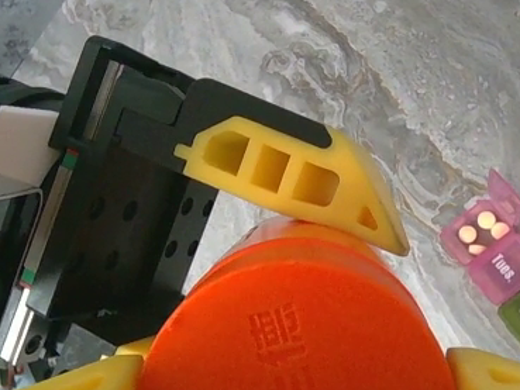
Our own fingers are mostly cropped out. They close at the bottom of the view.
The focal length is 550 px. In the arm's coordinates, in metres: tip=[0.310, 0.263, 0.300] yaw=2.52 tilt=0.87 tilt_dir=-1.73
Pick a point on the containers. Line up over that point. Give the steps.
Containers: at (510, 268)
Spot straight below the gripper: (295, 380)
Gap right in the image: about 0.007 m
Gap up in the image: about 0.050 m
Image right, in the arm's axes = (cos(yaw), sin(yaw)) = (cos(2.52), sin(2.52)) = (-0.813, 0.582)
Image up, in the arm's axes = (-sin(yaw), cos(yaw)) = (-0.582, -0.813)
Move = gap right * image right + gap up * image up = 0.007 * (-0.813, 0.582) + 0.050 * (-0.582, -0.813) = (-0.035, -0.037) m
New position = tip + move = (0.310, 0.263) + (-0.035, -0.037) = (0.275, 0.226) m
Distance to move = sqrt((-0.035)^2 + (-0.037)^2) = 0.051 m
Lined up already (within 0.02 m)? 0.051 >= 0.02, so no
